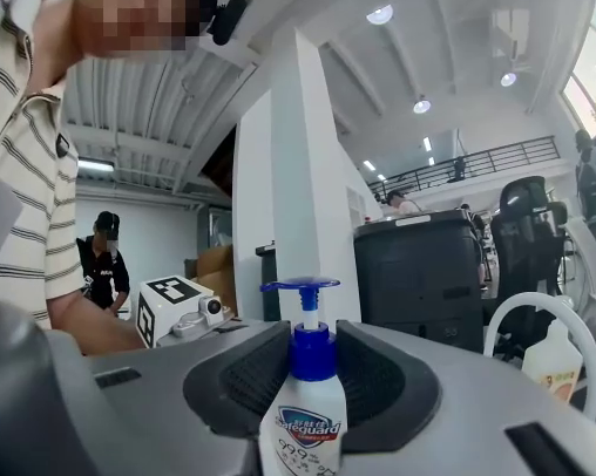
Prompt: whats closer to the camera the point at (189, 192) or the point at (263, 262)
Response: the point at (263, 262)

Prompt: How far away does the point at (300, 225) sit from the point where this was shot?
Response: about 1.9 ft

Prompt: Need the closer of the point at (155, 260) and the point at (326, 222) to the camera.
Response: the point at (326, 222)

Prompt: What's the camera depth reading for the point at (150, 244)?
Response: about 9.3 ft

